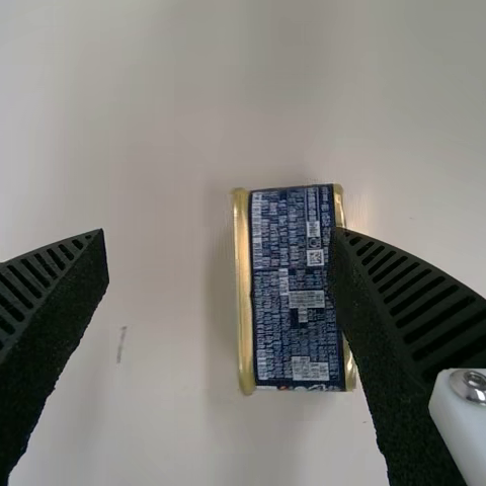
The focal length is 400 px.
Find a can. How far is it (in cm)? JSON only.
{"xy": [294, 348], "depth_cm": 19.5}
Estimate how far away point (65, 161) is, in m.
0.291
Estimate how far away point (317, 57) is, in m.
0.250
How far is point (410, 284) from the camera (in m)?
0.100
